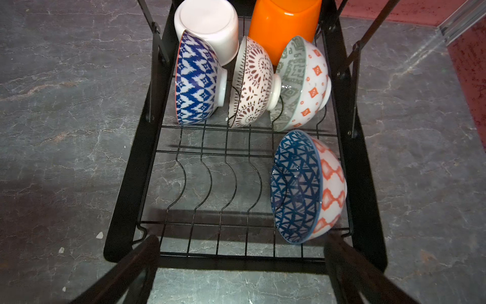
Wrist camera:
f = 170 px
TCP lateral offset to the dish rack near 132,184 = left 12.2cm
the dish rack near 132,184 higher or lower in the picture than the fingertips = higher
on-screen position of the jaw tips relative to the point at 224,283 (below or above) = above
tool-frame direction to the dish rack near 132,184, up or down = down
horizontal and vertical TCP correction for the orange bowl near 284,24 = right 6.8cm; up 12.6cm
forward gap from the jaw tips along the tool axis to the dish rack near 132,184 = 9.9cm
